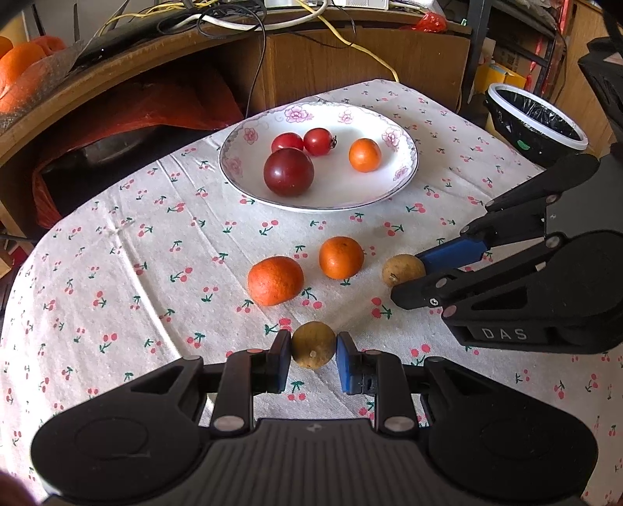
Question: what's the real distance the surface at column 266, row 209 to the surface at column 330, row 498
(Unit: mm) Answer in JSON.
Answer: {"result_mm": 229}

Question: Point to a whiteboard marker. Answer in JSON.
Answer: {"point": null}

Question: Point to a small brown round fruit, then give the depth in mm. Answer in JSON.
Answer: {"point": [313, 349], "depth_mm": 141}

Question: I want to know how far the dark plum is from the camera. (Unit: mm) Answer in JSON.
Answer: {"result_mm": 217}

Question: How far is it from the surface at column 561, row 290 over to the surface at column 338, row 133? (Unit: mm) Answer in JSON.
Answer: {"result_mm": 279}

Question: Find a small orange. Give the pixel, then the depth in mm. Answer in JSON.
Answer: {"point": [365, 155], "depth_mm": 241}

